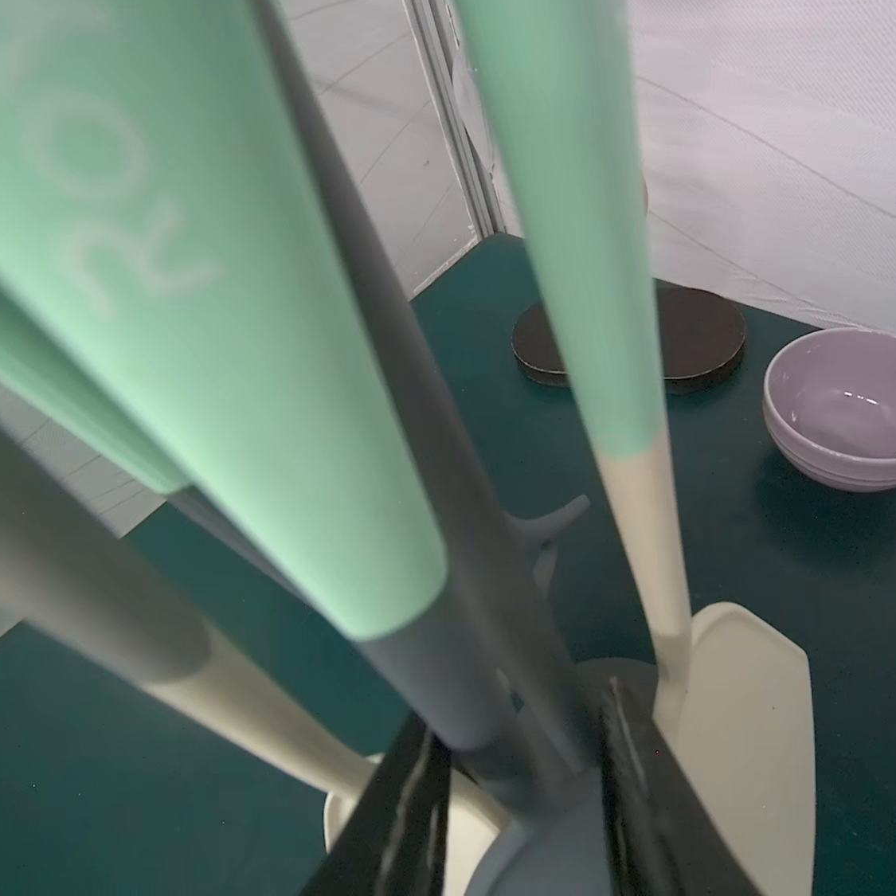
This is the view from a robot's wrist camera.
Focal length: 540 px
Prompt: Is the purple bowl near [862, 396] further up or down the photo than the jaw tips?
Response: up

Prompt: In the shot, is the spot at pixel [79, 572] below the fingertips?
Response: no

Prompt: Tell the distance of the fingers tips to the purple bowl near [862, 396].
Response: ~404 mm

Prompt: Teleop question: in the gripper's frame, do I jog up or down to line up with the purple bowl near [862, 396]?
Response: down

